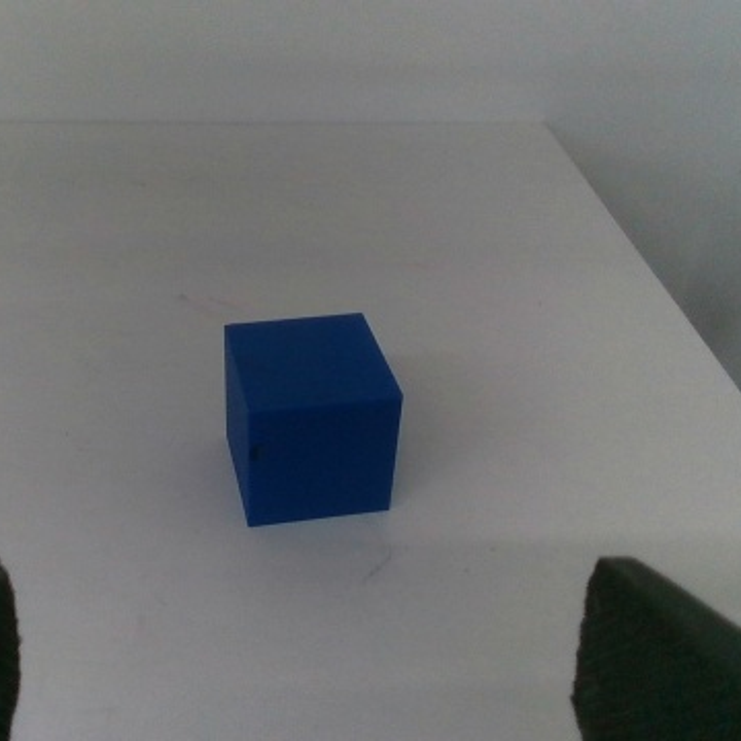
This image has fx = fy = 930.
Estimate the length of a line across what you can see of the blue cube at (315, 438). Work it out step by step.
Real size ~ 6.8 cm
Endpoints: (305, 320), (322, 517)
Apparent size = sqrt((322 - 305)**2 + (517 - 320)**2) = 198 px
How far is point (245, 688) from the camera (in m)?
0.261
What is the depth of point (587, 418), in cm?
36.0
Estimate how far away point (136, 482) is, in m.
0.333
